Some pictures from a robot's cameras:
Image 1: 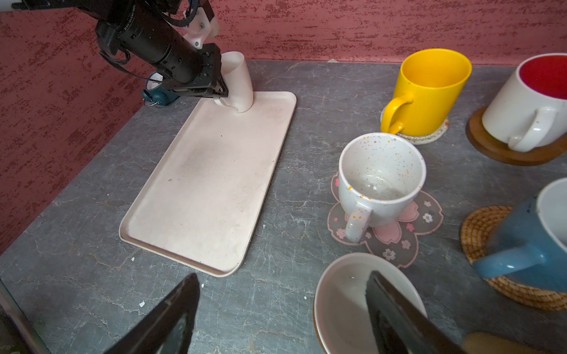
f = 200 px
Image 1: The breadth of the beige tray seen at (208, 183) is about 38.9 cm.
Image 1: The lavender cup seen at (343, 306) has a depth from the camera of 19.0 cm.
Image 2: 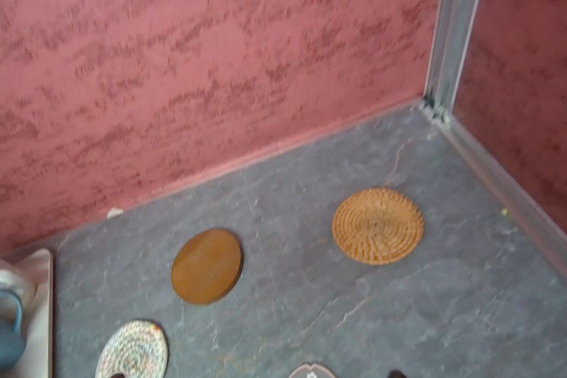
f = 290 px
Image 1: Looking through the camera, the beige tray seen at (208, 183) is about 39.5 cm away.
